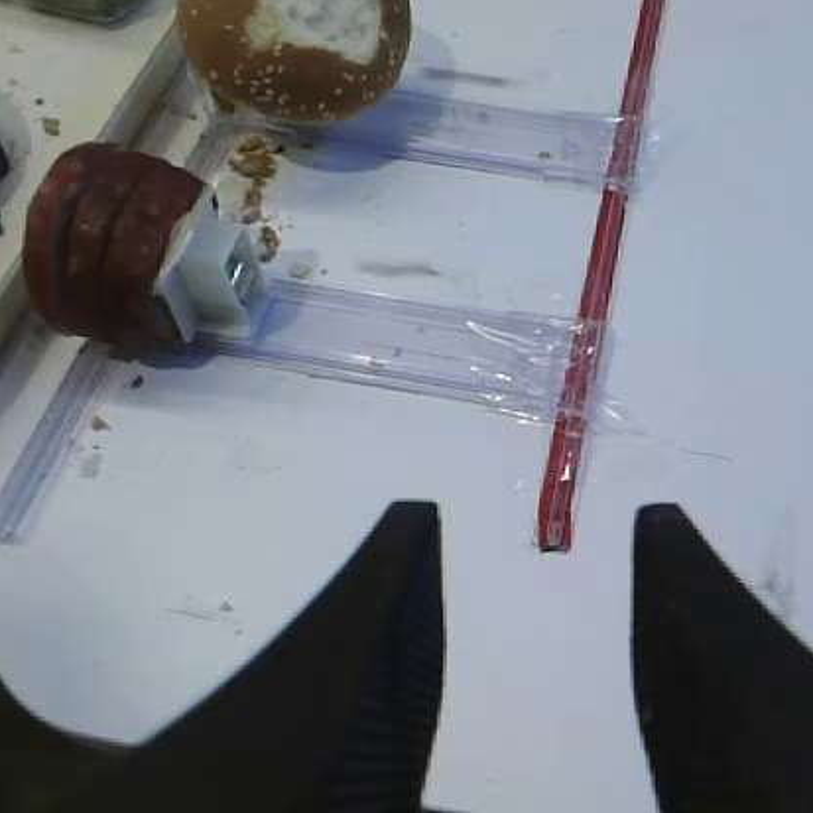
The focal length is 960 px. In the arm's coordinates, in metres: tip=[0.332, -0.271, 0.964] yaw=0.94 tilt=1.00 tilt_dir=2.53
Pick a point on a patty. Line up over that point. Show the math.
Patty: at (99, 243)
Spot straight below the gripper: (541, 803)
Offset right in the image ≈ -0.134 m
Offset up in the image ≈ 0.143 m
Image right, in the arm's axes = (cos(yaw), sin(yaw)) = (cos(0.94), sin(0.94)) = (0.590, 0.808)
Image up, in the arm's axes = (-sin(yaw), cos(yaw)) = (-0.808, 0.590)
Move = offset right * image right + offset up * image up = -0.134 * (0.590, 0.808) + 0.143 * (-0.808, 0.590) = (-0.195, -0.024) m
Goal = tip + move = (0.332, -0.271) + (-0.195, -0.024) = (0.137, -0.295) m
Distance to move = sqrt((-0.195)^2 + (-0.024)^2) = 0.196 m
Already lined up (within 0.02 m)? 0.196 >= 0.02, so no
